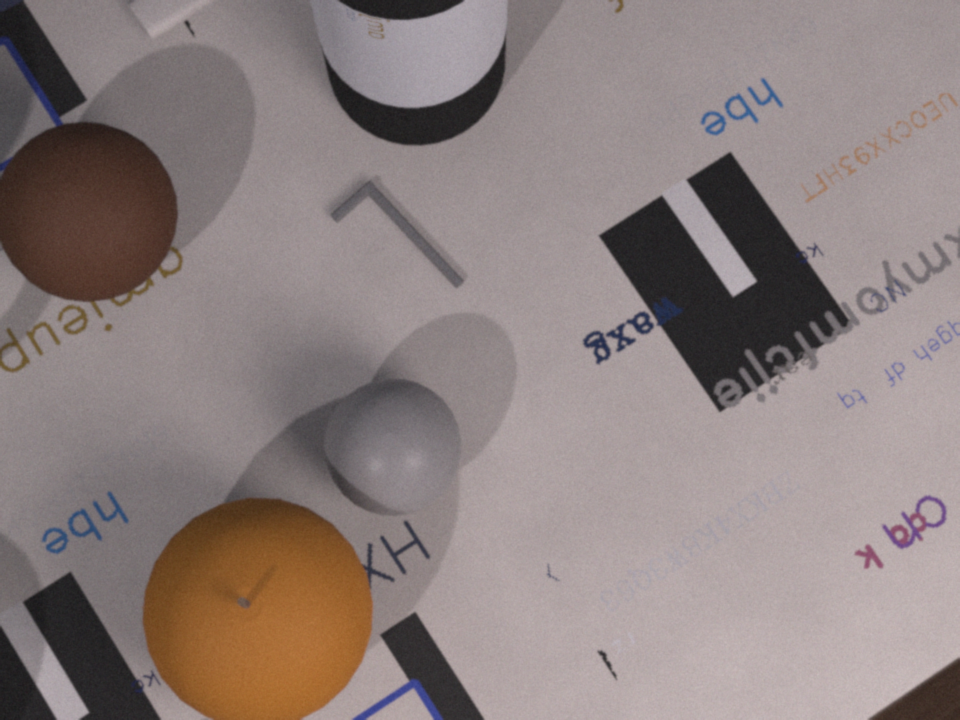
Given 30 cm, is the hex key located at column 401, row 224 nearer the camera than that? No.
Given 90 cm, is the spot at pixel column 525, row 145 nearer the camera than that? Yes.
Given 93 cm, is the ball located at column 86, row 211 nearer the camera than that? Yes.
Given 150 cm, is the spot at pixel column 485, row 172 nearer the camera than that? Yes.
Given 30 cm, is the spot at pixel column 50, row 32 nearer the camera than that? No.
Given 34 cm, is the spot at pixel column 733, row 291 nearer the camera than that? No.
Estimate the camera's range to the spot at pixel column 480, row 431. It's about 64.2 cm away.
